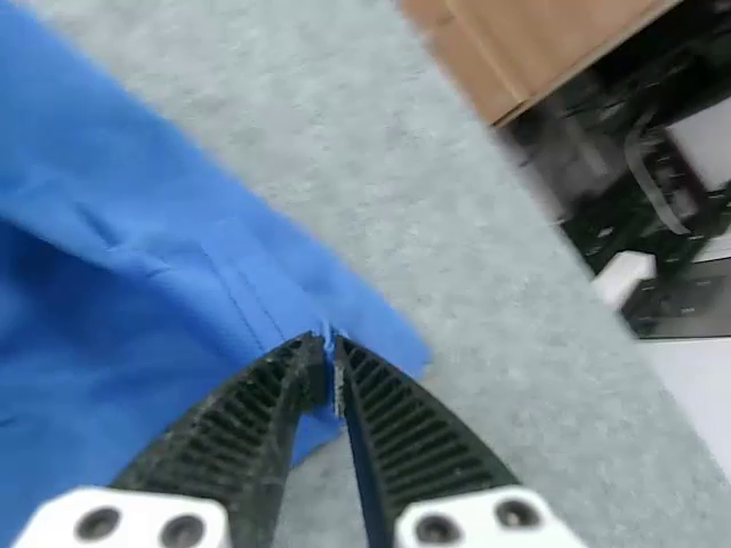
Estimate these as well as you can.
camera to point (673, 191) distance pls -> 1.063 metres
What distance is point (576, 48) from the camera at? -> 0.777 metres
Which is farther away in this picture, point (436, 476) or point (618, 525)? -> point (618, 525)
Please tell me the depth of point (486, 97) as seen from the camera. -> 0.914 metres
